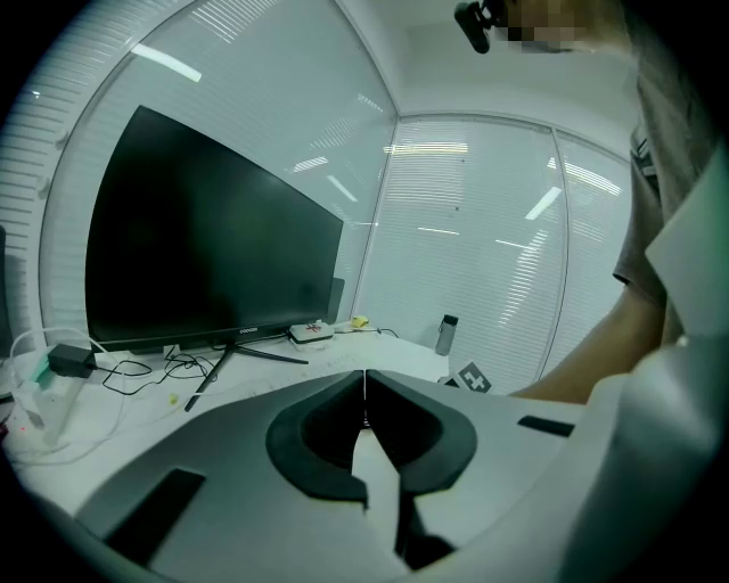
Would you say point x=256, y=350 or point x=440, y=200 is farther from the camera?
point x=440, y=200

How far away from the viewer does point x=416, y=277 sit, in centimetres?
97.8 cm

How far does point x=448, y=207 lie from the point of view of this shot, in centimetres?
90.2 cm

closest to cam between point x=206, y=252 and point x=444, y=351?
point x=206, y=252

